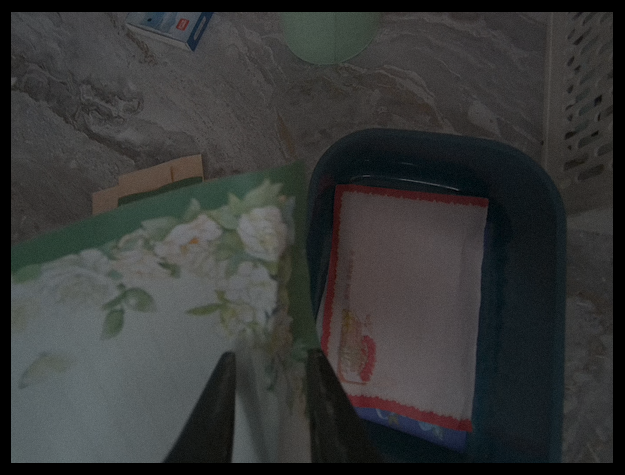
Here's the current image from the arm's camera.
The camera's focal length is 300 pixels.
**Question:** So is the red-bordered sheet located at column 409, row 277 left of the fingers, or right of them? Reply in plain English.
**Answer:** Right for the red-bordered sheet located at column 409, row 277.

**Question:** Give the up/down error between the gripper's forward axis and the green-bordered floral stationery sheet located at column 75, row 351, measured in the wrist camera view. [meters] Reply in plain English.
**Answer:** 0.003 m up in the wrist view.

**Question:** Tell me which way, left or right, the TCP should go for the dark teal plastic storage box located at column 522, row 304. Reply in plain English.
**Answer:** I'm going with right.

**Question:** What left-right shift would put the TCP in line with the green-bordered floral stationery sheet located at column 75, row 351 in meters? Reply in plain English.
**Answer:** 0.066 m to the left, roughly.

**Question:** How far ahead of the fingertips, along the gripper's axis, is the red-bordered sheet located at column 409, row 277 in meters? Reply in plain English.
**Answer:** About 0.141 m, forward only.

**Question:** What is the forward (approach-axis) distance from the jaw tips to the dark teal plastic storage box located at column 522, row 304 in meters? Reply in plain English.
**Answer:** 0.093 m from the fingertips.

